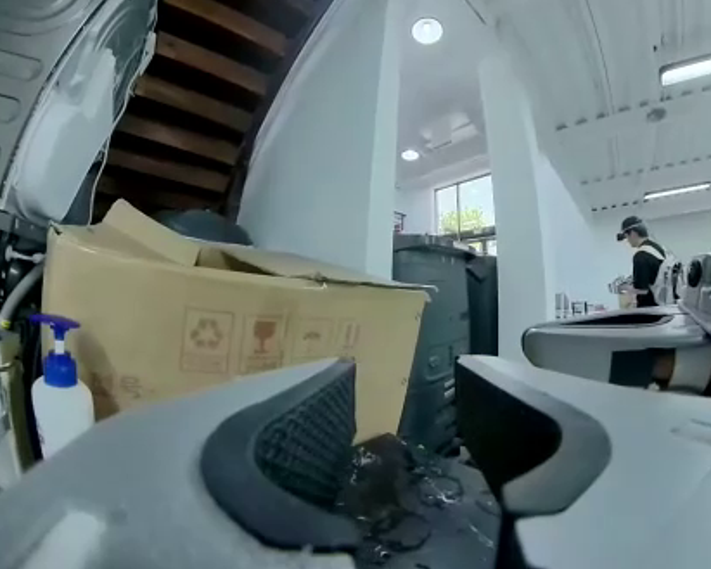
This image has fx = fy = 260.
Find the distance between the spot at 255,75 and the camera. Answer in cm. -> 127.1 cm
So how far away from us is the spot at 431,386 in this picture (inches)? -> 38.2 in
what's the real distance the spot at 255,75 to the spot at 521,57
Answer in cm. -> 192.8 cm
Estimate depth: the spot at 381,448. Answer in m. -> 0.401 m
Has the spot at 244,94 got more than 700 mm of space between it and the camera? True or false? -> true
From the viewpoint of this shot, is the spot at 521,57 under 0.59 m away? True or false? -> false
